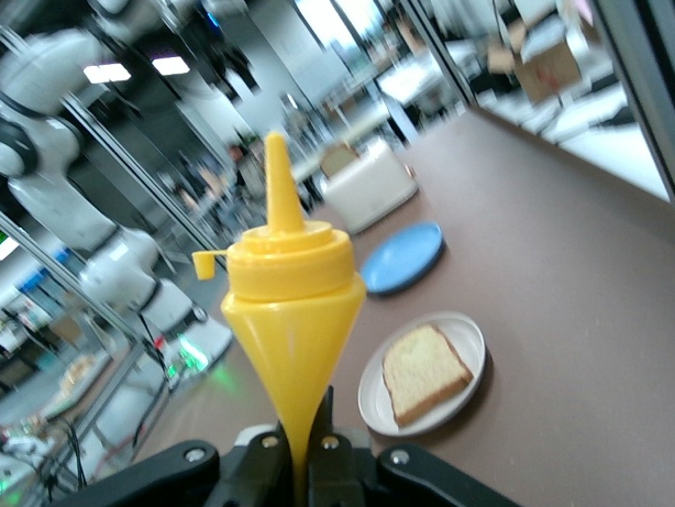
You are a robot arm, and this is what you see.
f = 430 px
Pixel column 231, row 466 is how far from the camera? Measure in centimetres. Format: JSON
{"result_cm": 11.2}
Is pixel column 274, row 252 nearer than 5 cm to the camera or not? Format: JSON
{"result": false}
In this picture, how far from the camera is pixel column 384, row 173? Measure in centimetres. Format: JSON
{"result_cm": 113.1}
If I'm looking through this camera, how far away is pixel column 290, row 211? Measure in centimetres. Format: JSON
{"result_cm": 12.3}
